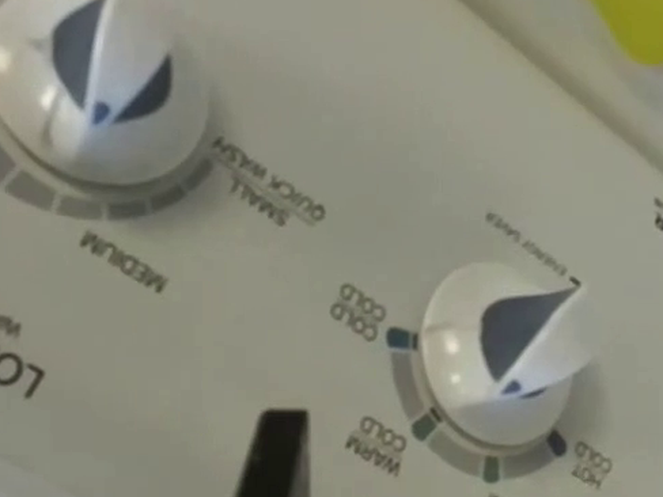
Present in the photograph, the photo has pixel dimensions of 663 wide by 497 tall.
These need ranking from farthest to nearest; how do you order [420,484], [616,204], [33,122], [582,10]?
[582,10] → [616,204] → [420,484] → [33,122]

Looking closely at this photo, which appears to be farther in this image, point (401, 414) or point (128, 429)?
point (401, 414)

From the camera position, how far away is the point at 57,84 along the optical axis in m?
0.17

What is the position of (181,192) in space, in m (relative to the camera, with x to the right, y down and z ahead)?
(-0.027, -0.010, 0.187)

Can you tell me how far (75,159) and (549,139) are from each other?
0.12 meters

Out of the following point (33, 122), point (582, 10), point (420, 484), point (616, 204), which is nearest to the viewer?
point (33, 122)

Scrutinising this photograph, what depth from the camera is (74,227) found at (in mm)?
176

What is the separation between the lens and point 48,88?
171mm

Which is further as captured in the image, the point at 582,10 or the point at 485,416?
the point at 582,10

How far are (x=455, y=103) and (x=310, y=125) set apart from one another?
1.62 inches

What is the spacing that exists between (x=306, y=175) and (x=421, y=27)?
5.4 cm

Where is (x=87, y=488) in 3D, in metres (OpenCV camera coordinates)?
(-0.041, 0.040, 0.167)

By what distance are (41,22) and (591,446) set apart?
0.462ft

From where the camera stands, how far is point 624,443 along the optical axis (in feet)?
0.73

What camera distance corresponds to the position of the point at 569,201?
237 mm

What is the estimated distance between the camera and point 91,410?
0.559ft

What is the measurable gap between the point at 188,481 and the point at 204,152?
61 millimetres

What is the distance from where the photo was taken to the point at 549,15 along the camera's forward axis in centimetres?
26.8

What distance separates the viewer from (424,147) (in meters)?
0.22

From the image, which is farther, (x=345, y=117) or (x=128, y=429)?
(x=345, y=117)

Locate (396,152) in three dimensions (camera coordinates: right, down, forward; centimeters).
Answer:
(1.4, -2.0, 21.4)

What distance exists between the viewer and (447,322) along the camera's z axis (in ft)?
0.66

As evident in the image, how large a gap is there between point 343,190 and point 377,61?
34 millimetres
